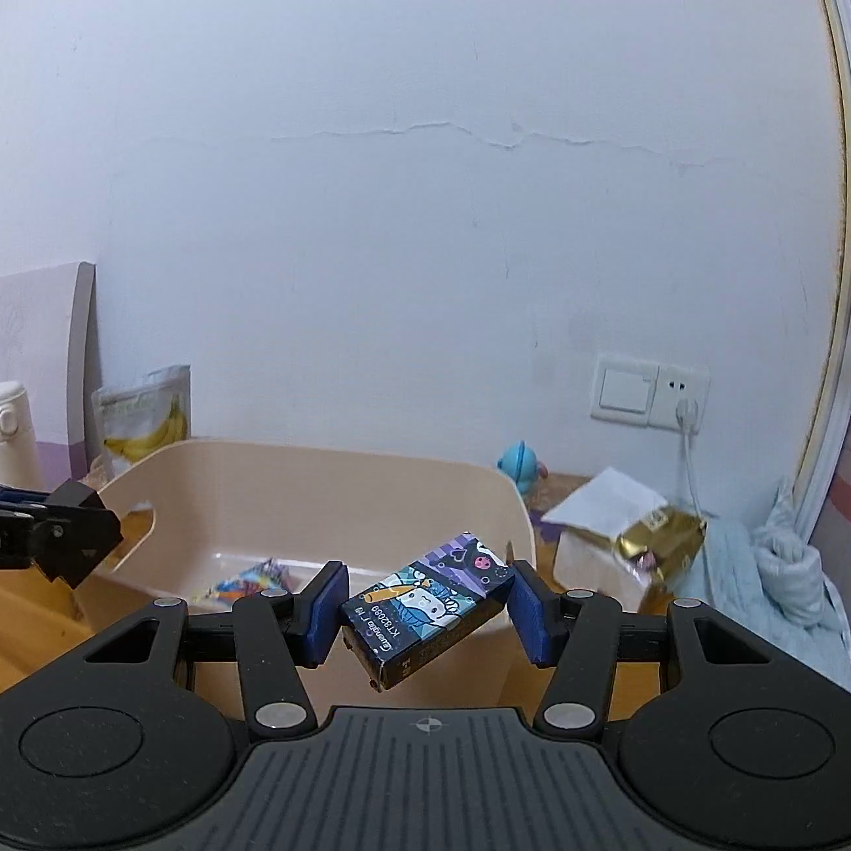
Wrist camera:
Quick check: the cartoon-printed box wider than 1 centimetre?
Yes.
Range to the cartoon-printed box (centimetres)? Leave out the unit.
12.5
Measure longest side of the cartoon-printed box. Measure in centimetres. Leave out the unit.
4.7
